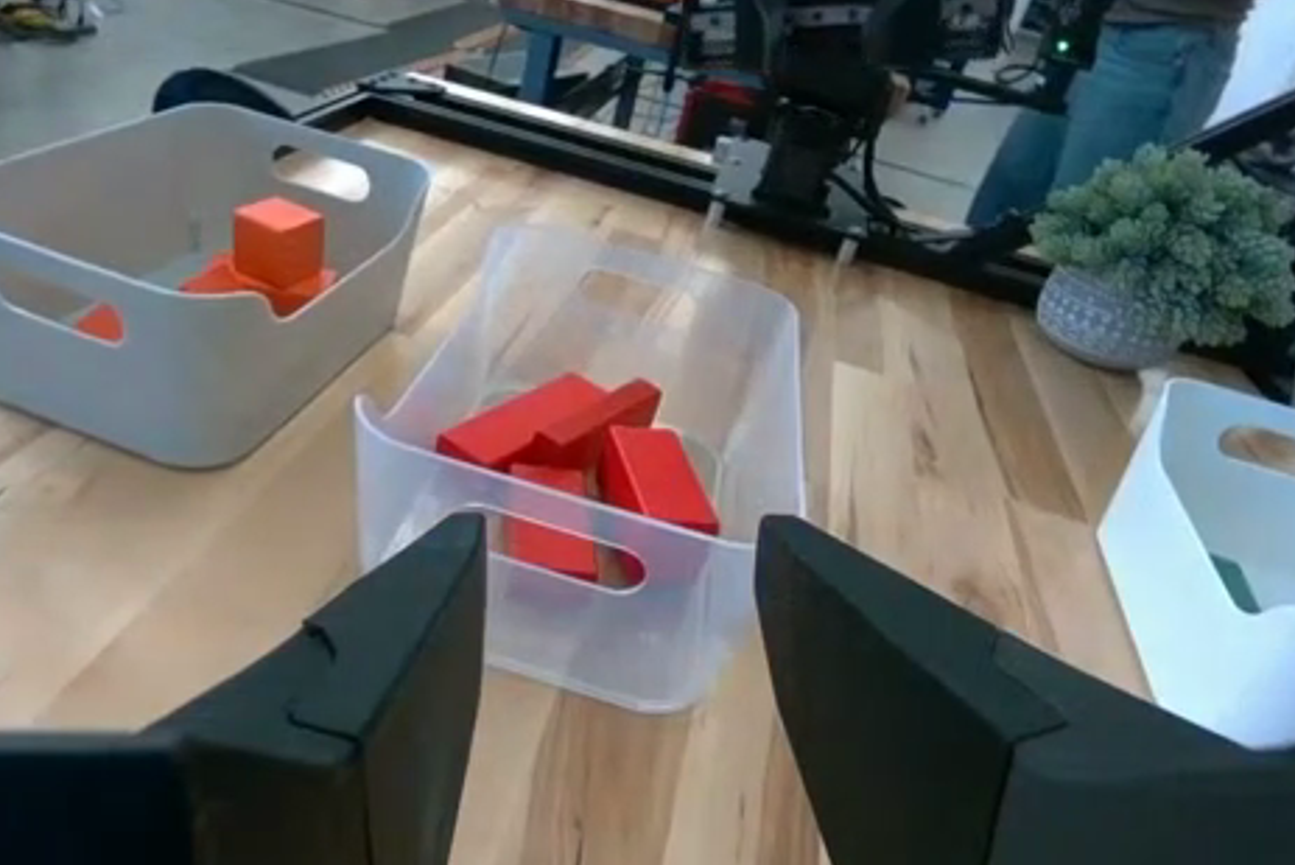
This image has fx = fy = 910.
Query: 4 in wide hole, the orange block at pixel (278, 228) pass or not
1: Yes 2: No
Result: 1: Yes
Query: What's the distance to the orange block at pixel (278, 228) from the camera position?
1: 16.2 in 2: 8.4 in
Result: 1: 16.2 in
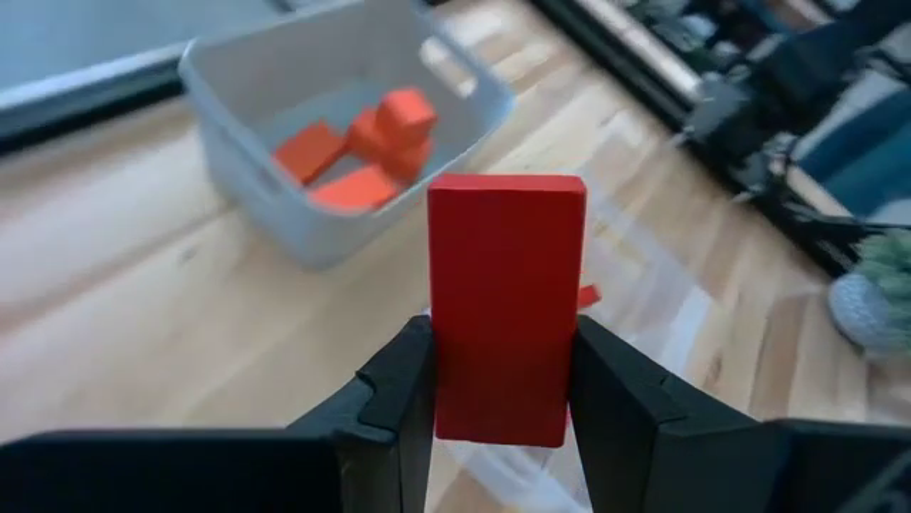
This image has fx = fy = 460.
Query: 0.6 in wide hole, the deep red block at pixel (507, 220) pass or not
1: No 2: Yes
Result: 1: No
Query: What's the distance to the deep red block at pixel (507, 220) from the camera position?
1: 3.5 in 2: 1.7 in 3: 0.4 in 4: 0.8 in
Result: 1: 3.5 in
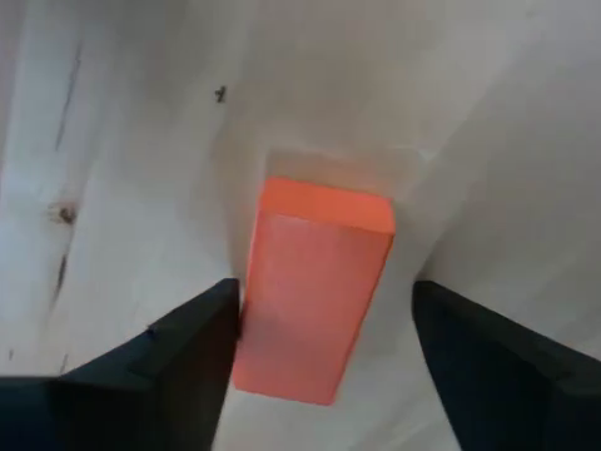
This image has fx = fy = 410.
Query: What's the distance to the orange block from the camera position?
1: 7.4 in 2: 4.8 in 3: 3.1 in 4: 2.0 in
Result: 3: 3.1 in
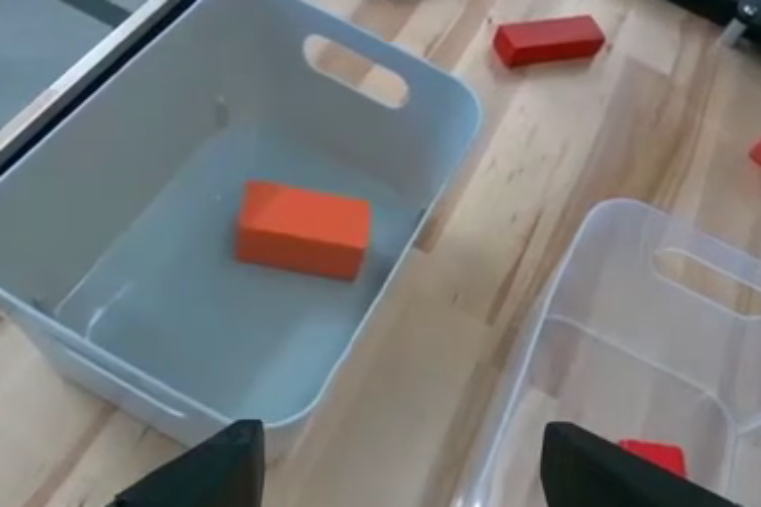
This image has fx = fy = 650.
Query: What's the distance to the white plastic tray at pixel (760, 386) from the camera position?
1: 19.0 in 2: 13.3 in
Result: 2: 13.3 in
